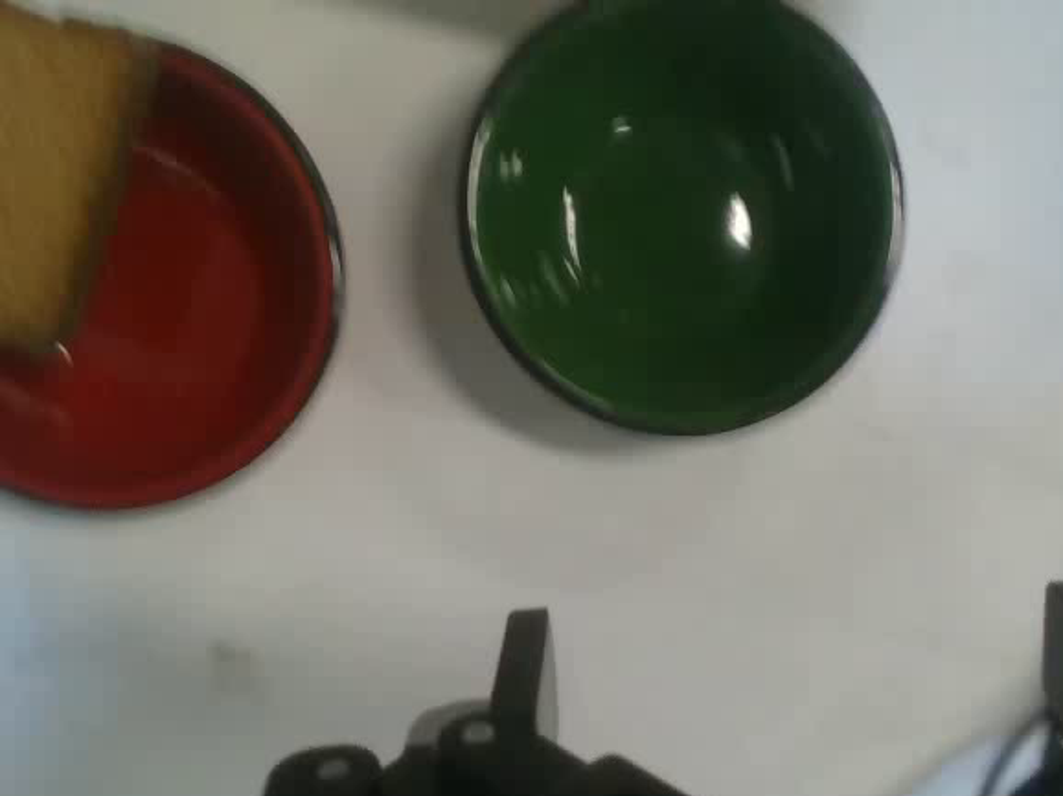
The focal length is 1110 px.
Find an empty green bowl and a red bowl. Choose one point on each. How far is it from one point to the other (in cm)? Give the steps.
Empty green bowl: at (679, 214), depth ≈ 42.5 cm
Red bowl: at (186, 350), depth ≈ 40.5 cm
Gap across the image ≈ 18.8 cm
Depth gap = 42.5 - 40.5 = 2.0 cm
Straight-line distance = √(gap across the image² + depth gap²) = √(18.8² + 2.0²) = 18.9 cm
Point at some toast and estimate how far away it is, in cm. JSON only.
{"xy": [57, 175], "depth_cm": 33.5}
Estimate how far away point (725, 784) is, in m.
0.464
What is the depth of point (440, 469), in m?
0.432
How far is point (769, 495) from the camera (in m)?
0.455
